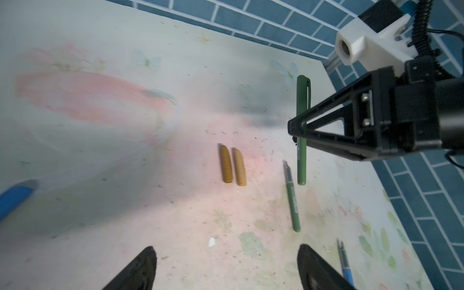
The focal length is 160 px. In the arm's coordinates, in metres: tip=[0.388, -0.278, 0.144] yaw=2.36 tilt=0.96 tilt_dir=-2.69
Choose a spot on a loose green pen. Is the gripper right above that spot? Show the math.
Loose green pen: pixel (292, 200)
Where the gripper would land: (177, 244)
Error right in the picture: about 0.198 m
Error up in the picture: about 0.062 m
Picture right, in the arm's axes = (cos(yaw), sin(yaw)) = (cos(2.36), sin(2.36)) = (-0.710, 0.704)
Picture up, in the arm's axes = (-sin(yaw), cos(yaw)) = (-0.704, -0.710)
Move = error right * picture right + error up * picture up = 0.198 * (-0.710, 0.704) + 0.062 * (-0.704, -0.710) = (-0.184, 0.095) m
Goal = tip + move = (0.388, -0.278) + (-0.184, 0.095) = (0.204, -0.183) m
Distance to move = sqrt((-0.184)^2 + 0.095^2) = 0.207 m
Lined up (within 0.02 m)? 0.207 >= 0.02, so no
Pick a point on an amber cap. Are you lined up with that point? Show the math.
Amber cap: pixel (226, 164)
Where the gripper would land: (177, 244)
Error right in the picture: about 0.063 m
Error up in the picture: about 0.107 m
Picture right, in the arm's axes = (cos(yaw), sin(yaw)) = (cos(2.36), sin(2.36)) = (-0.710, 0.704)
Picture up, in the arm's axes = (-sin(yaw), cos(yaw)) = (-0.704, -0.710)
Move = error right * picture right + error up * picture up = 0.063 * (-0.710, 0.704) + 0.107 * (-0.704, -0.710) = (-0.120, -0.032) m
Goal = tip + move = (0.388, -0.278) + (-0.120, -0.032) = (0.268, -0.310) m
Distance to move = sqrt((-0.120)^2 + (-0.032)^2) = 0.124 m
Lined up (within 0.02 m)? 0.124 >= 0.02, so no
